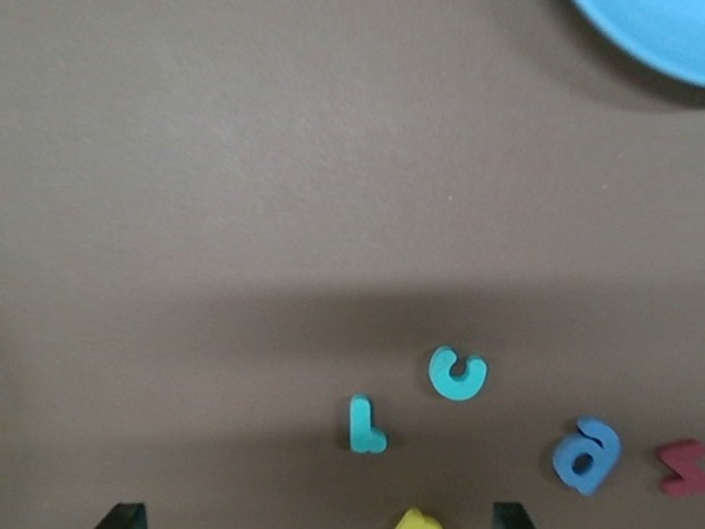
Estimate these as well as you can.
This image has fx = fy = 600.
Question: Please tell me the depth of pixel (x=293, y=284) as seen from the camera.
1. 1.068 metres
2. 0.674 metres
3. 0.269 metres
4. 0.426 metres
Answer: 3

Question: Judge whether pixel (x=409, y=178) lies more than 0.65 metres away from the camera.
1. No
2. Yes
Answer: 1

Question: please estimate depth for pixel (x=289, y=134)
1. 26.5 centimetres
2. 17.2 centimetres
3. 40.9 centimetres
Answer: 1

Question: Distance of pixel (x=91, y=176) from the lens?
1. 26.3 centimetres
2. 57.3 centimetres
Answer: 1

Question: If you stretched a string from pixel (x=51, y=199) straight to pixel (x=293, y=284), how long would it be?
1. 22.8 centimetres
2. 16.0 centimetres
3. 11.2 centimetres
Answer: 3

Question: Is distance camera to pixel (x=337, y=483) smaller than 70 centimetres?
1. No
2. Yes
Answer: 2

